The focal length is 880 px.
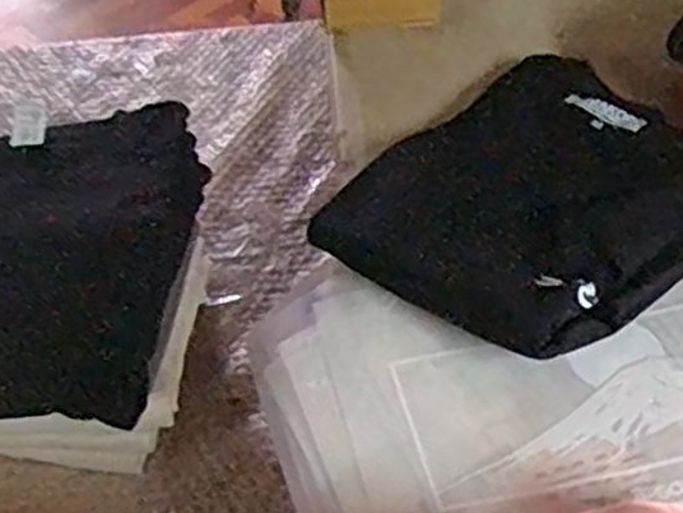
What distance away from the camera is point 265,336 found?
60.0cm

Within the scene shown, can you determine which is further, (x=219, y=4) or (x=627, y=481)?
(x=219, y=4)

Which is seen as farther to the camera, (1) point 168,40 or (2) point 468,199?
(1) point 168,40

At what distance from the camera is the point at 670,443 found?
0.501m

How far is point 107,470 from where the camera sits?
0.617 metres

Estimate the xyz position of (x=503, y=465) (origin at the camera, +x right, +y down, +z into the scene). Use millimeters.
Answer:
(92, 118, 495)

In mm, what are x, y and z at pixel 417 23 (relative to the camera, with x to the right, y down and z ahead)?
(68, -210, 815)

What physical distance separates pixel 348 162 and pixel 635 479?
1.076ft

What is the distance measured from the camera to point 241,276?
2.501 ft

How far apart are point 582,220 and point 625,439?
0.155 metres

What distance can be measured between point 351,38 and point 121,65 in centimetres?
33.8

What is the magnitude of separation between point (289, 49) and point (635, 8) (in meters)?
0.381

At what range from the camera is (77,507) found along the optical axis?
1.971 ft

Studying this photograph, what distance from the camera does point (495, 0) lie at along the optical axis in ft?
2.749

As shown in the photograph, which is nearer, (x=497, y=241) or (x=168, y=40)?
(x=497, y=241)

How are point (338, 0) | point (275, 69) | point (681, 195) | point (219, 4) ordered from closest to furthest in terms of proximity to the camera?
1. point (681, 195)
2. point (338, 0)
3. point (275, 69)
4. point (219, 4)

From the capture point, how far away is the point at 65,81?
1.013m

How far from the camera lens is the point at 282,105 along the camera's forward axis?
94.0 cm

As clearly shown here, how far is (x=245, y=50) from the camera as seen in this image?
3.384 feet

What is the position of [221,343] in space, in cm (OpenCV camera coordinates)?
(-9.6, 7.0, 69.8)

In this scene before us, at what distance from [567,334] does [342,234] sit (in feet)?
0.539

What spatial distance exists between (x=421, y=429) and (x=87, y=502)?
253 mm

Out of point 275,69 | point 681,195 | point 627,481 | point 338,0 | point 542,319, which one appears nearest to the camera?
point 627,481
